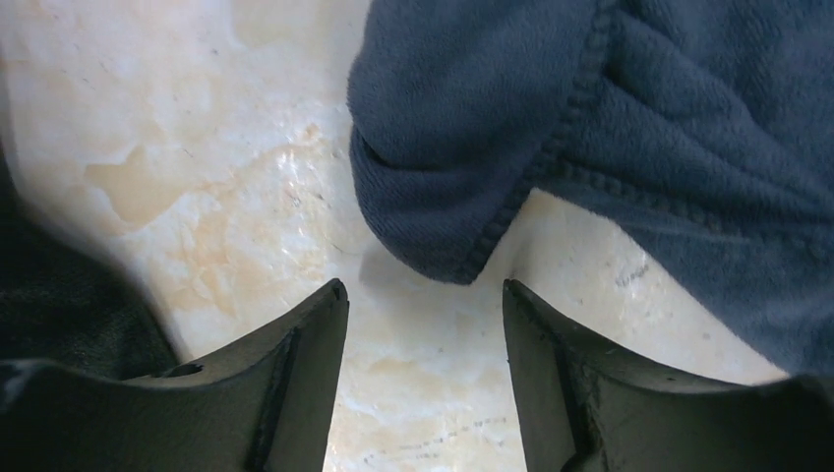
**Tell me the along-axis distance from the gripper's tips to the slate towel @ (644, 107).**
about 1.9 centimetres

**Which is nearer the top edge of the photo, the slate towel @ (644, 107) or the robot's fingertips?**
the slate towel @ (644, 107)

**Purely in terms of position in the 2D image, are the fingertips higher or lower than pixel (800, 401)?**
higher

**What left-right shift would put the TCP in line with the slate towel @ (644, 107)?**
right by 6.0 centimetres

